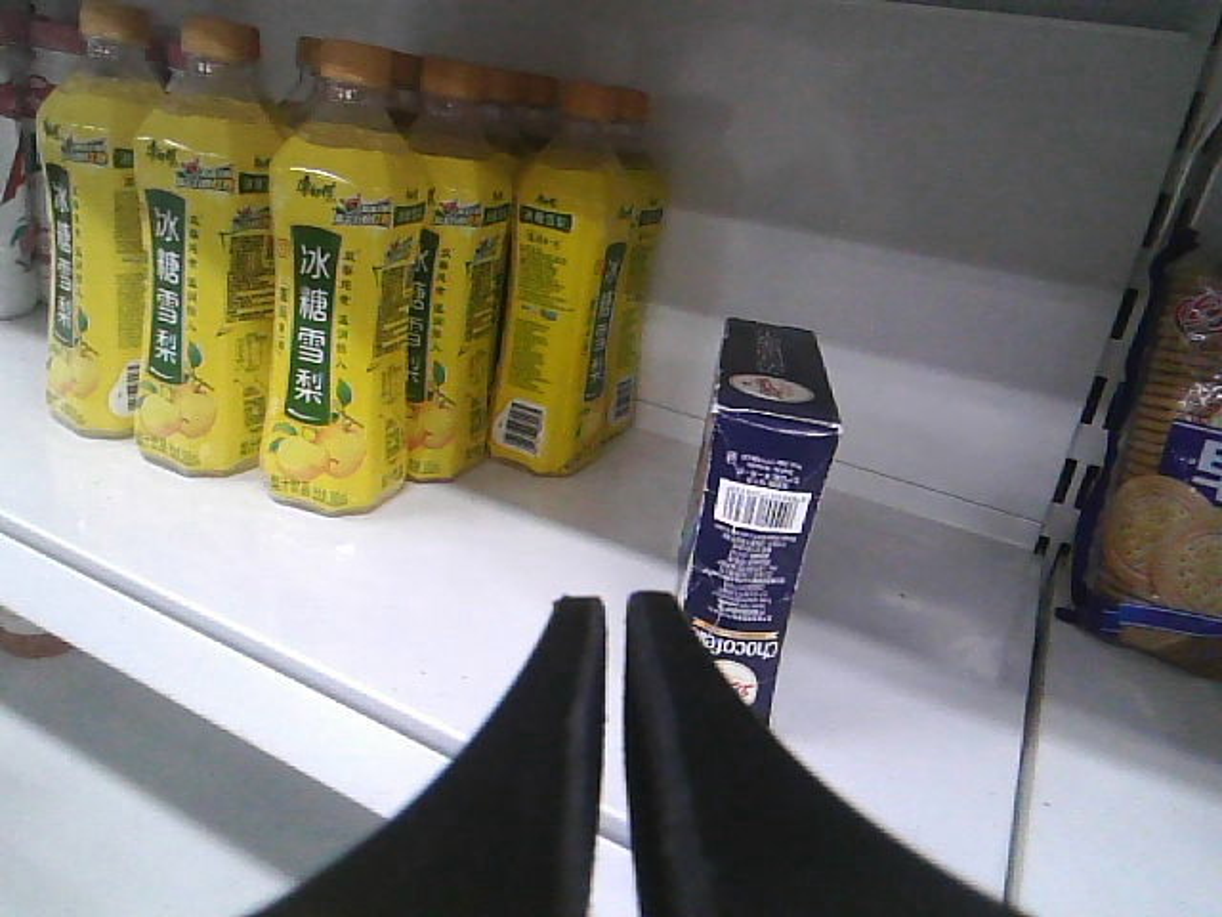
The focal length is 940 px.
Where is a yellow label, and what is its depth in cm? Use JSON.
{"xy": [90, 115], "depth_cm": 44.9}
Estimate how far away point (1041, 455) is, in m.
0.538
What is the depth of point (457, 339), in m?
0.486
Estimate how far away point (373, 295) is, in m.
0.424
